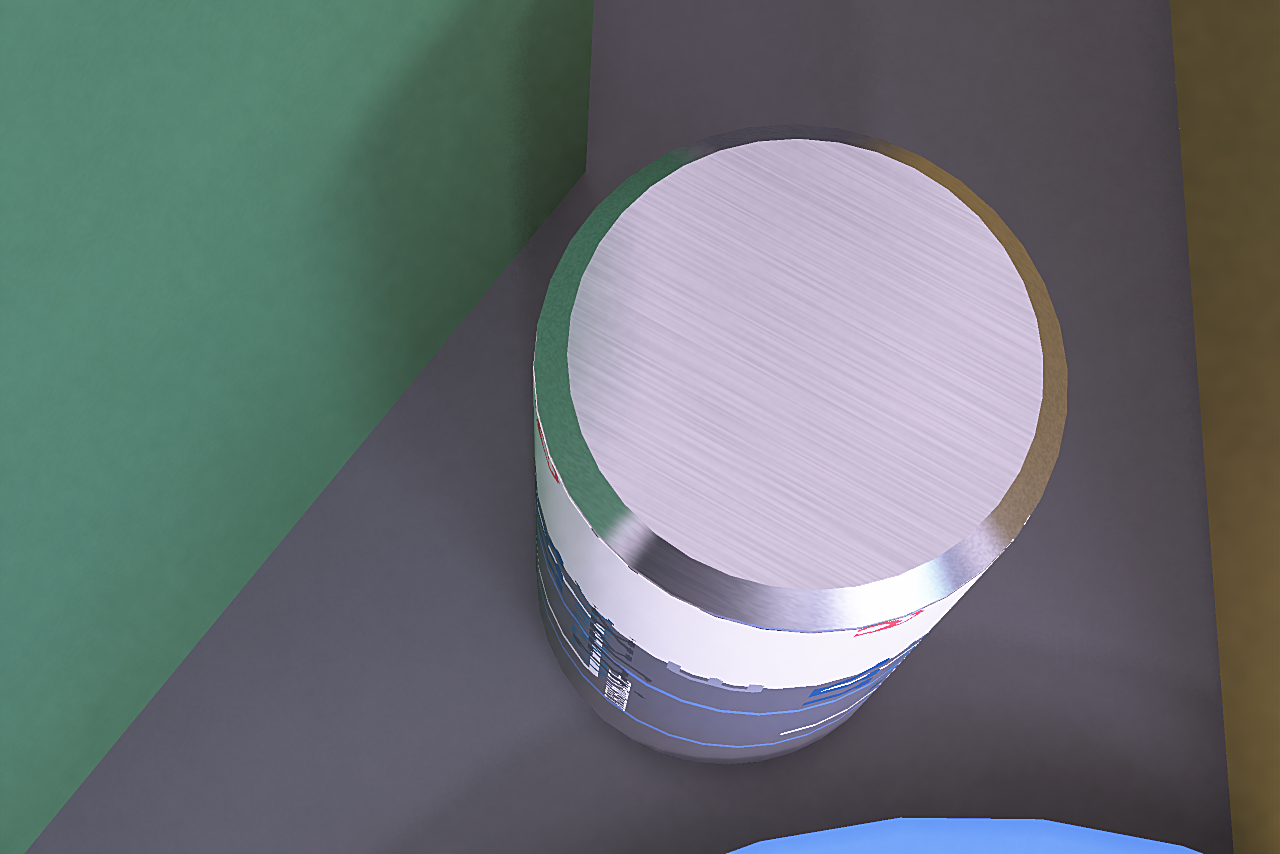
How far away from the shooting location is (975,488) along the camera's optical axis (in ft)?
0.76

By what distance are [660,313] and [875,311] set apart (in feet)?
0.09

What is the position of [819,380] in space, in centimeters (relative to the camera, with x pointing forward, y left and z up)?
(23.6, -2.2, 0.6)

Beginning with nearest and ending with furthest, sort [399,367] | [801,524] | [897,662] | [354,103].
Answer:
[801,524] < [354,103] < [897,662] < [399,367]

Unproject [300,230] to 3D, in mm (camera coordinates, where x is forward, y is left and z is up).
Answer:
(266, 46, 27)

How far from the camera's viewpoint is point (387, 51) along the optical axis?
9.97 inches

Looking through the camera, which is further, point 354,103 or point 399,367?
point 399,367

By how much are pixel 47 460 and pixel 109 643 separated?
71 millimetres

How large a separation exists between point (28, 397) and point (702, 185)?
0.08 meters

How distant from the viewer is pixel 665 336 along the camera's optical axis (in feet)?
0.78

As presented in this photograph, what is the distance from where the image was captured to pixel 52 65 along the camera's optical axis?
0.18 metres

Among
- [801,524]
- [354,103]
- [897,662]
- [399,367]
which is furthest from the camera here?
[399,367]

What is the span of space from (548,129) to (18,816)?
14.4cm

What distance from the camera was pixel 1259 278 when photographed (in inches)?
13.30

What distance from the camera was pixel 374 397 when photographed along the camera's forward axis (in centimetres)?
34.6

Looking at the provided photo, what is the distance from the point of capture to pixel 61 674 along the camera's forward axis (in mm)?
293

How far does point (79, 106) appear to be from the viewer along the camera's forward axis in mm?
193

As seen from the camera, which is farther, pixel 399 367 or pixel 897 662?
pixel 399 367

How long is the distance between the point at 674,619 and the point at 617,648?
3.8 centimetres

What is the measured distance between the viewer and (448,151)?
299 mm

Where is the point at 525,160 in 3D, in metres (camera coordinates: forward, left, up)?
(0.337, 0.020, 0.046)

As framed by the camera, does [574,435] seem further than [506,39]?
No

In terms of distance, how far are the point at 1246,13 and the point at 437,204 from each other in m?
0.15
